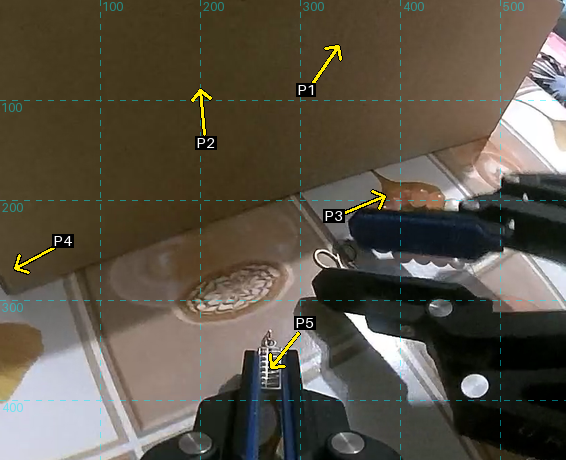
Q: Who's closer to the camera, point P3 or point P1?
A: point P1
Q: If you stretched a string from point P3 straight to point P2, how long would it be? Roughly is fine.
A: around 11 cm
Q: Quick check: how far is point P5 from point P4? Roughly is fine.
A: around 9 cm
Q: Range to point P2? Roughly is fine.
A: around 11 cm
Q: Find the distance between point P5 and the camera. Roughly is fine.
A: around 12 cm
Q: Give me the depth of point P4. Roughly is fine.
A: around 12 cm
